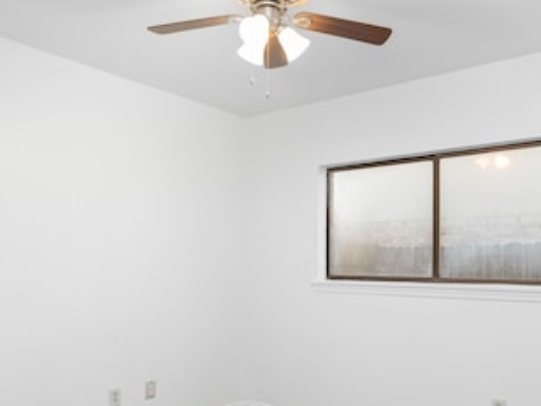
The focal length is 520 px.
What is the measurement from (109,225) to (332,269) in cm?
160

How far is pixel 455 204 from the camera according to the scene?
10.6 feet

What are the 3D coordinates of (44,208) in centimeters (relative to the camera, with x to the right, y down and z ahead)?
(-127, 5, 313)

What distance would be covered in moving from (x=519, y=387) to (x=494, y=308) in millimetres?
463

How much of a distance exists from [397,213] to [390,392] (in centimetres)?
122

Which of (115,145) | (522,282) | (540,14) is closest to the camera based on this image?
(540,14)

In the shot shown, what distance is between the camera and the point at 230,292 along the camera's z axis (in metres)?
4.14

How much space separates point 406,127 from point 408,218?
2.02 ft

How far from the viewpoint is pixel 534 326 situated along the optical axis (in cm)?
272

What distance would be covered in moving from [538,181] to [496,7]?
1073mm

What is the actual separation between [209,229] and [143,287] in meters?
0.71

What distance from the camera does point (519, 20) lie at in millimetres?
2486

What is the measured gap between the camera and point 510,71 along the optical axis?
2.95 meters

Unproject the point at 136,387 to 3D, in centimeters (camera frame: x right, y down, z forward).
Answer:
(-87, 123, 344)

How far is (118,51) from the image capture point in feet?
10.3

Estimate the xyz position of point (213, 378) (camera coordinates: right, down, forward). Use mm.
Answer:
(-422, 1357, 3942)

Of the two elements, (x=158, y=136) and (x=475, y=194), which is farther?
(x=158, y=136)

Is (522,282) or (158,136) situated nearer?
(522,282)

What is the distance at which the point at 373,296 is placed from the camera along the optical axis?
3465 millimetres

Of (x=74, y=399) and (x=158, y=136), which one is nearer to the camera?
(x=74, y=399)

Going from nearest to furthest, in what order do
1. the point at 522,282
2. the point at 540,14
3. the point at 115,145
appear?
the point at 540,14 < the point at 522,282 < the point at 115,145

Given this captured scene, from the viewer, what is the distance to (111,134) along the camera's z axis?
3483 millimetres

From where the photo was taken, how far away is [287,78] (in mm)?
3437
